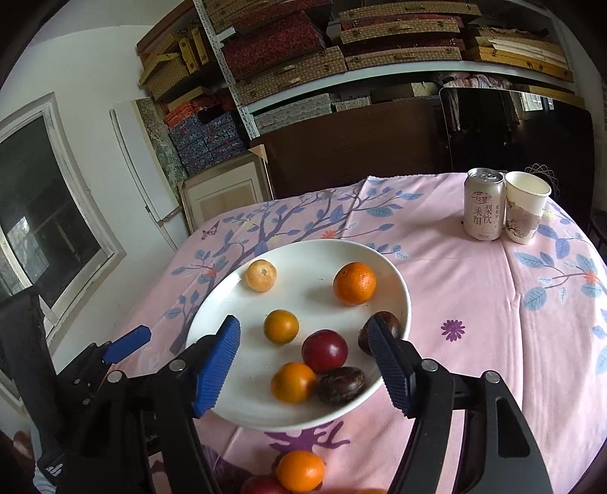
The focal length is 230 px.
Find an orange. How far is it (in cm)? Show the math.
Location: (355, 284)
Opposite edges: (339, 299), (370, 268)
Size in pixels = √((370 - 339)² + (299 - 268)²) = 44 px
Physical size ≈ 4.6 cm
Depth = focal length × physical size / size in pixels = 230 × 4.6 / 44 = 24.0 cm
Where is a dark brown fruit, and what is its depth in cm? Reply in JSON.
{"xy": [338, 386], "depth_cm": 15.0}
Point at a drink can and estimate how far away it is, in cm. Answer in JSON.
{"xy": [483, 186], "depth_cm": 21.9}
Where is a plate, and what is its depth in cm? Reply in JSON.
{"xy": [308, 266], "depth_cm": 32.6}
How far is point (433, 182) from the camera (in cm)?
41.2
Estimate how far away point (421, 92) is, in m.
0.75
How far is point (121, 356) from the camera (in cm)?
15.7
